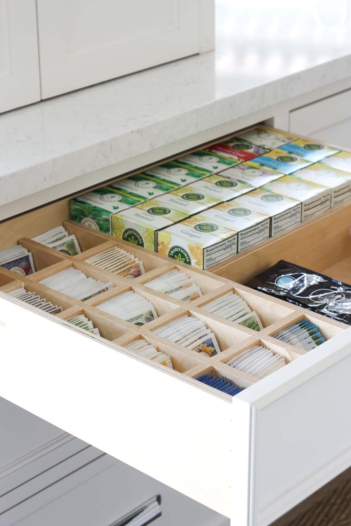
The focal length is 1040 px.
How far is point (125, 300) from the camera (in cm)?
157.8
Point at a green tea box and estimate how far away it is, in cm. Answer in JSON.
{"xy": [197, 242], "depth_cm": 169.0}
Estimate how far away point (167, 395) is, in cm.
128.8
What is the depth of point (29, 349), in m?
1.446
